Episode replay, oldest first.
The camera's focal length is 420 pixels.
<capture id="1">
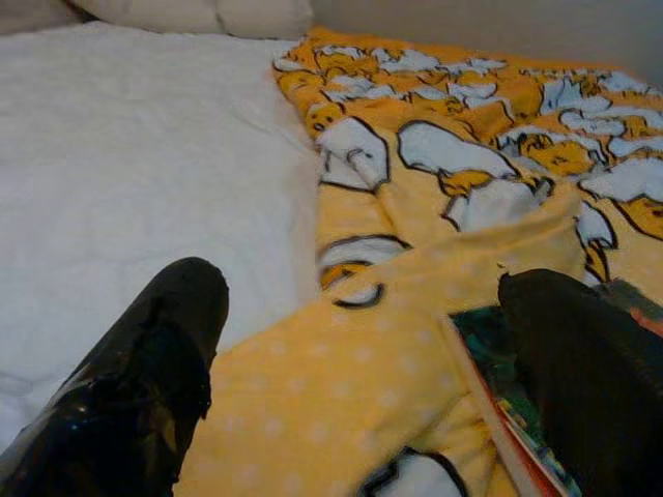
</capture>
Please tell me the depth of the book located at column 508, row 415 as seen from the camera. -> 25.3 cm
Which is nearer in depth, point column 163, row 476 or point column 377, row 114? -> point column 163, row 476
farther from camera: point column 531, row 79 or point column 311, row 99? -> point column 531, row 79
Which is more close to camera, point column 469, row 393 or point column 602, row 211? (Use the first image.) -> point column 469, row 393
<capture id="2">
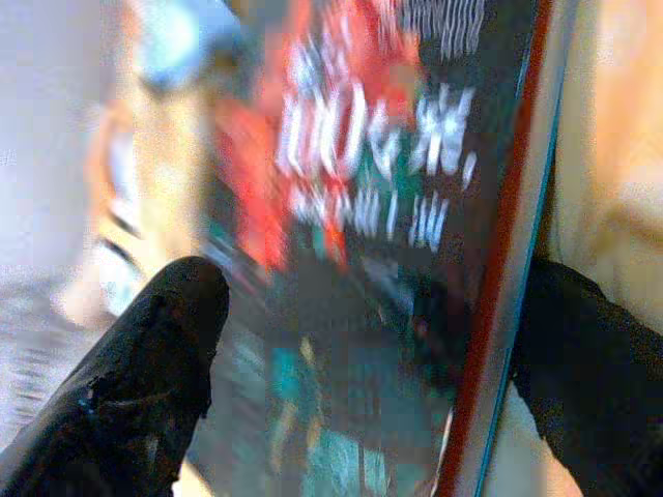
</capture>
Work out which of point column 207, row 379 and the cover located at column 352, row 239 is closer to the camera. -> point column 207, row 379
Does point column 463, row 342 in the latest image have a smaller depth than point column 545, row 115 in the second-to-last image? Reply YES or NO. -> YES
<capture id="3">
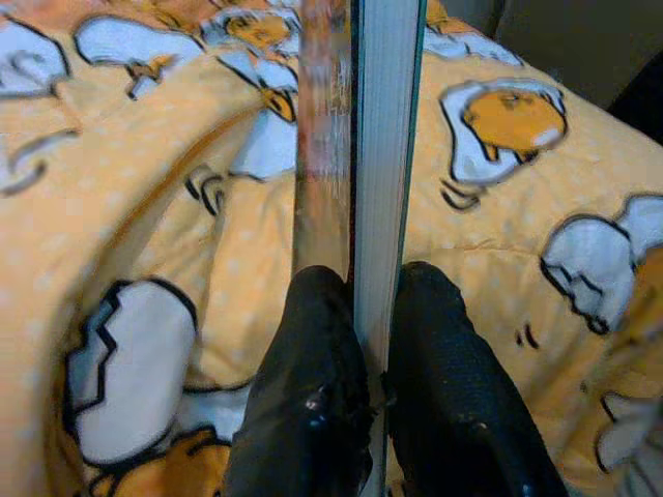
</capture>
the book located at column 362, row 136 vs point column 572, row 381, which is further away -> point column 572, row 381
